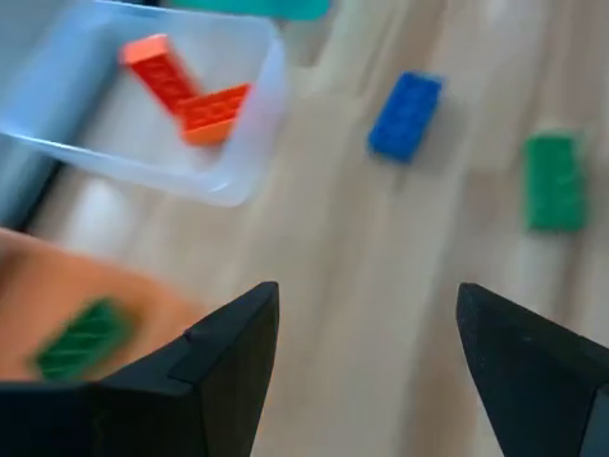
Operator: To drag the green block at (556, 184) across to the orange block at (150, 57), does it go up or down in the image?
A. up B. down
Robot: A.
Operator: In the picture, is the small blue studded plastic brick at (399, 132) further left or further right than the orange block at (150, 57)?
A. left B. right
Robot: B.
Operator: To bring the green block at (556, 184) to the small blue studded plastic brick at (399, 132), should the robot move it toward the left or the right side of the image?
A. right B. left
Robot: B.
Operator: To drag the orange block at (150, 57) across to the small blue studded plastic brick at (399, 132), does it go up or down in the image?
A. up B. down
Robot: B.
